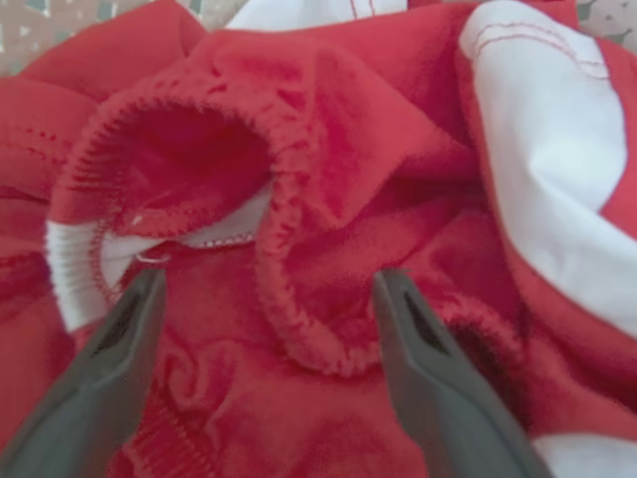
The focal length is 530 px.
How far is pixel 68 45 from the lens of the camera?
128mm

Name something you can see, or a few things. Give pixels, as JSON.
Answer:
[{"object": "clothing", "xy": [331, 127]}]

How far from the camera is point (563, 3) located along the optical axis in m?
0.145

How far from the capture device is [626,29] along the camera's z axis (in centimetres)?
14.6

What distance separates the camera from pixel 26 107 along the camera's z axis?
0.117m

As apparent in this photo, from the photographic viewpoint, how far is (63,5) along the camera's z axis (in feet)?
0.402

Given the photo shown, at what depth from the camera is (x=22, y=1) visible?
11.2 cm
